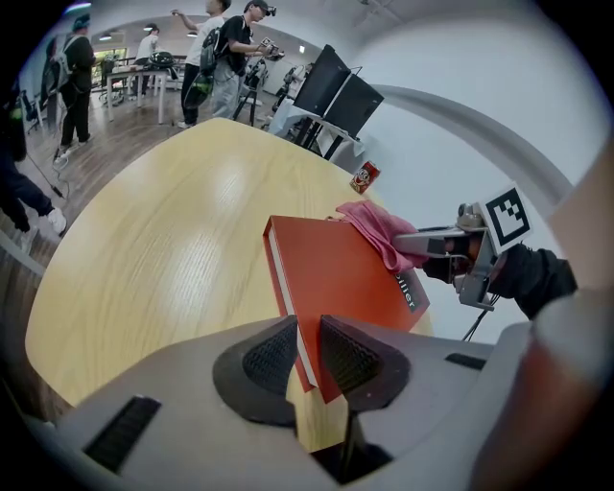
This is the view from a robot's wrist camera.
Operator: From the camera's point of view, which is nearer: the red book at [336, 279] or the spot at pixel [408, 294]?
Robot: It looks like the red book at [336, 279] is nearer.
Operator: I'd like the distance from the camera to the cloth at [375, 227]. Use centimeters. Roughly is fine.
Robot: The camera is 21 cm from the cloth at [375, 227].
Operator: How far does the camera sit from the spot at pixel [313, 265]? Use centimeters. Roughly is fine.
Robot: Estimated at 14 cm.
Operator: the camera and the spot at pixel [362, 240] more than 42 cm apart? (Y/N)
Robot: N
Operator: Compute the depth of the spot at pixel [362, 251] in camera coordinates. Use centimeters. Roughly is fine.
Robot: The spot at pixel [362, 251] sits about 18 cm away.
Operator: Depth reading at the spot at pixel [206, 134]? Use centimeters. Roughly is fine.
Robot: 23 cm, roughly.
